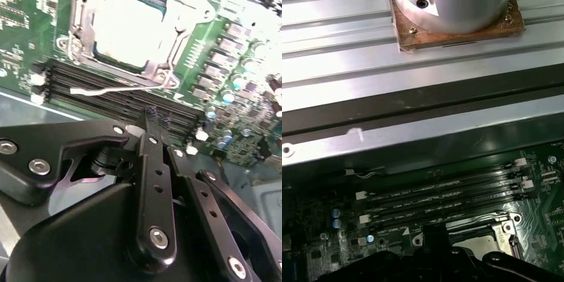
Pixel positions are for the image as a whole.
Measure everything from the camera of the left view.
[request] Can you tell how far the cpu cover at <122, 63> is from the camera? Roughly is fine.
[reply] approximately 18 centimeters
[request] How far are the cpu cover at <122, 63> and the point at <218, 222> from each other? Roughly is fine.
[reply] approximately 14 centimeters
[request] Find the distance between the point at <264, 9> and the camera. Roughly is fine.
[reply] approximately 15 centimeters
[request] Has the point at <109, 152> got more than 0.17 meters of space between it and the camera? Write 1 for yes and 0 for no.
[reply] 0
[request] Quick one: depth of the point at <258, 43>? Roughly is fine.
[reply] approximately 16 centimeters
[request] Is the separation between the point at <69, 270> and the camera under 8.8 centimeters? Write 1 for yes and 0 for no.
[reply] 1
